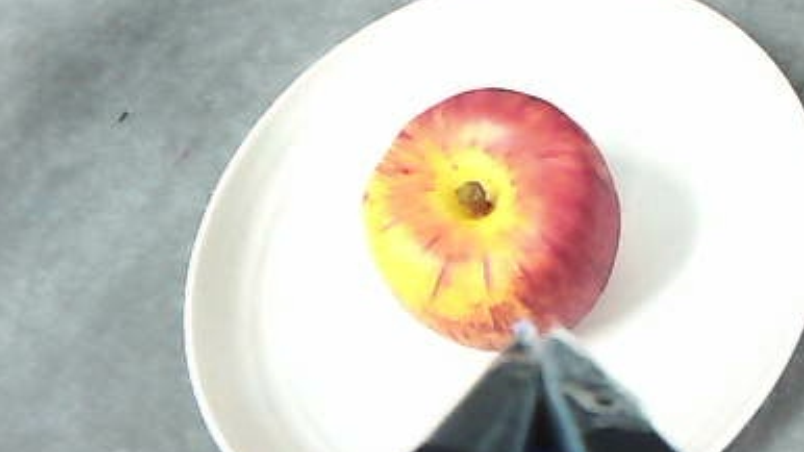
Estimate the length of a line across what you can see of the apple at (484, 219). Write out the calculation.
Actual size: about 6.6 cm
Opposite edges: (374, 254), (610, 180)
Size in pixels = sqrt((610 - 374)^2 + (254 - 180)^2) = 247 px
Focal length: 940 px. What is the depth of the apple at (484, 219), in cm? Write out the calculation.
Depth = focal length * actual size / size in pixels = 940 * 6.6 / 247 = 25.1 cm
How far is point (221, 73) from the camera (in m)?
0.390
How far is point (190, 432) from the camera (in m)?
0.304
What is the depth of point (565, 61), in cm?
33.2
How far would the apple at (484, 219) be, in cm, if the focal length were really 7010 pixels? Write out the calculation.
Depth = focal length * actual size / size in pixels = 7010 * 6.6 / 247 = 187.3 cm
